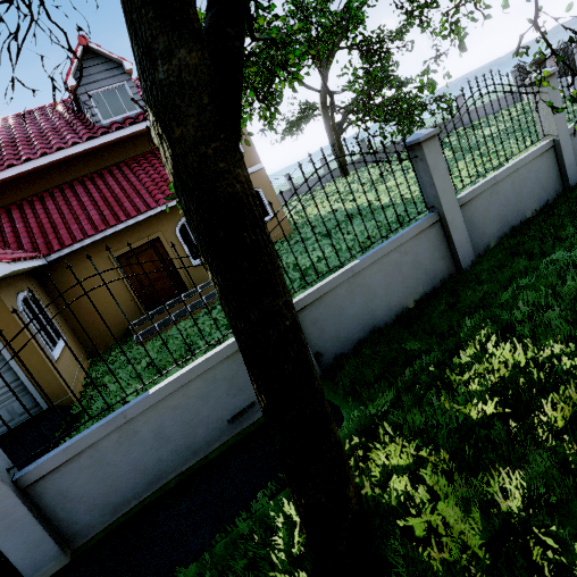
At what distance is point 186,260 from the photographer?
12490 mm

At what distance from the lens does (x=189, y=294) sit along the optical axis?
39.6 feet

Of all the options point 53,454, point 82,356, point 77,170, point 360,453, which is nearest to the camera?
point 360,453

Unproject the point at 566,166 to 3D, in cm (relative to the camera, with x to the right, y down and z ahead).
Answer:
(596, -263, 762)

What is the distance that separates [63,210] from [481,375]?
12.6 metres

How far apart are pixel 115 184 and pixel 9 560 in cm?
1093

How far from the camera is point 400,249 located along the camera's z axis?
19.9ft

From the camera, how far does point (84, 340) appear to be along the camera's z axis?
37.5 feet

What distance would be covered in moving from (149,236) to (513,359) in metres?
10.8

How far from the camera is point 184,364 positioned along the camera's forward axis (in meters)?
7.30

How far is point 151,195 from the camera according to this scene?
12056 millimetres

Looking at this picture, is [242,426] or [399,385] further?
[242,426]

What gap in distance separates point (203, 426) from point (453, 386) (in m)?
3.16

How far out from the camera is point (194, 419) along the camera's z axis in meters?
4.86

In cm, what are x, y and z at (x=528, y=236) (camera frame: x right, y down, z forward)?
(439, -96, 656)

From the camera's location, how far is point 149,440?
464 centimetres

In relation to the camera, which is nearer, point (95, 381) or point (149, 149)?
point (95, 381)

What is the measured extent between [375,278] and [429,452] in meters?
2.96

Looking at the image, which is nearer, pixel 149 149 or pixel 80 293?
pixel 80 293

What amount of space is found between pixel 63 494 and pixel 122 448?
74cm

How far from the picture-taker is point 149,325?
1126 centimetres

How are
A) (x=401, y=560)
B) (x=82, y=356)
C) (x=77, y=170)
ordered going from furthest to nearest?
(x=77, y=170) > (x=82, y=356) > (x=401, y=560)

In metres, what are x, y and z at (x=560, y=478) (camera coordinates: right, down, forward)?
(2.09, 1.45, 2.85)
